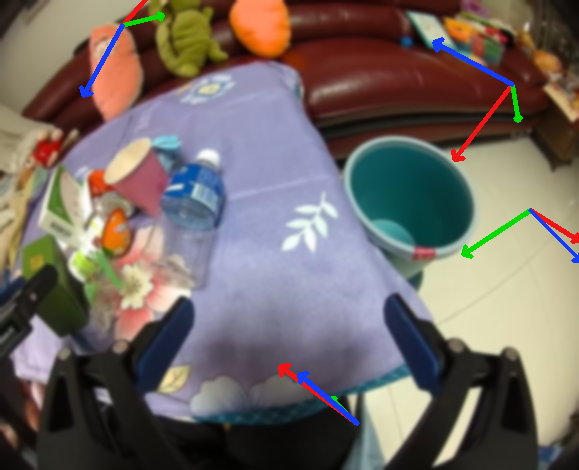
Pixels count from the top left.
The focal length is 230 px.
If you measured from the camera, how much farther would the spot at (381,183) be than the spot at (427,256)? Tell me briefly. by 7.5 in
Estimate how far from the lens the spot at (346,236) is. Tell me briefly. Maybe 8.8 in.
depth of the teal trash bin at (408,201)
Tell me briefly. Estimated at 18.5 in.
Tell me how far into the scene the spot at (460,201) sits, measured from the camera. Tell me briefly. Close to 12.6 in.
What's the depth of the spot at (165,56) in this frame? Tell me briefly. Around 23.1 in.
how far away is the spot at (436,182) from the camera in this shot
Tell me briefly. 14.9 in.
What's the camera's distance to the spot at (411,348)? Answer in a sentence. The depth is 3.0 in.
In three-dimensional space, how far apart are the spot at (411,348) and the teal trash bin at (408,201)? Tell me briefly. About 18.4 in, straight-line.
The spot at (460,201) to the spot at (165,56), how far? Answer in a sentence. The distance is about 40.3 in.
